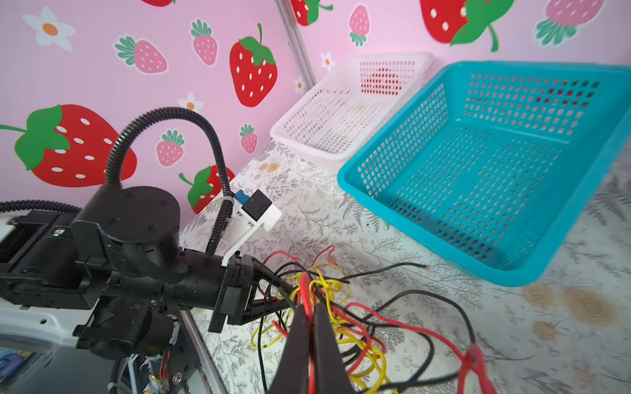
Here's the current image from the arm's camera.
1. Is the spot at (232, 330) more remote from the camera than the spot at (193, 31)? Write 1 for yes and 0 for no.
0
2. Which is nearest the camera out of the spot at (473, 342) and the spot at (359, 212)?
the spot at (473, 342)
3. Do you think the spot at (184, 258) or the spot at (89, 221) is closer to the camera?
the spot at (89, 221)
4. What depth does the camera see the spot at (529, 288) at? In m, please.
0.274 m
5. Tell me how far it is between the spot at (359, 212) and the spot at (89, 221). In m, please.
0.376 m
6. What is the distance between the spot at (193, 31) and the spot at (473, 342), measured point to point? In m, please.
0.799 m
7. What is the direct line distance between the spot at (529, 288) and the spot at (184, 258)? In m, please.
0.415 m
